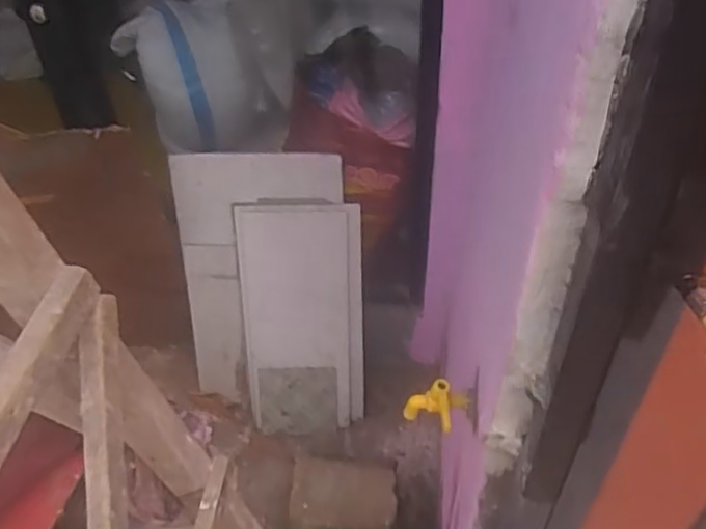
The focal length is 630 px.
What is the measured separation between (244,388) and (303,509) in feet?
1.398

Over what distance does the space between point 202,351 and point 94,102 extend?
0.683 metres

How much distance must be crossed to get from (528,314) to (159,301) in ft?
5.020

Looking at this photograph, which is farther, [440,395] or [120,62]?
[120,62]

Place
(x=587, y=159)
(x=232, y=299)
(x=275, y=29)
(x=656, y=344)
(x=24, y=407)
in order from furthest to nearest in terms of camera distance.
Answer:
(x=275, y=29) > (x=232, y=299) > (x=24, y=407) > (x=656, y=344) > (x=587, y=159)

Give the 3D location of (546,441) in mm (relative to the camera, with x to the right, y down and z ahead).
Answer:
(167, 152, 544)

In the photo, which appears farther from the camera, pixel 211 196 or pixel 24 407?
pixel 211 196

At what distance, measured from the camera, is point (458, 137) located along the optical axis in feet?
4.110

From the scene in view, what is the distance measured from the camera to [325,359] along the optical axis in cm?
165.0

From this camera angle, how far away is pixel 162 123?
6.654 ft

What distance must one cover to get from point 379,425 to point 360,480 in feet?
1.020

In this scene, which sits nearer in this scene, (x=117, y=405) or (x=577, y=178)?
(x=577, y=178)

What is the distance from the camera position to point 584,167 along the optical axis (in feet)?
1.301

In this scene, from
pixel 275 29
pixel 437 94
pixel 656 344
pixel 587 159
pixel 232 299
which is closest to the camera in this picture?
pixel 587 159

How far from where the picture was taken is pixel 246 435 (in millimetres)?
1698

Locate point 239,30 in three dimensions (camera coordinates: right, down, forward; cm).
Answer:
(-32.6, -67.2, 181.6)

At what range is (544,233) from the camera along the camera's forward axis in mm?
450

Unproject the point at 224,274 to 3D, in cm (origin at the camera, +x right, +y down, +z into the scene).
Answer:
(-32.7, 2.5, 161.4)

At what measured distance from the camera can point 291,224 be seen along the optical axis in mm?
1485

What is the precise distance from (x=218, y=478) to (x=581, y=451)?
2.120 feet

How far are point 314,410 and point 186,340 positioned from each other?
505 mm

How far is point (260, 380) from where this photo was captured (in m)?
1.640

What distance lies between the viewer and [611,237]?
0.388 metres
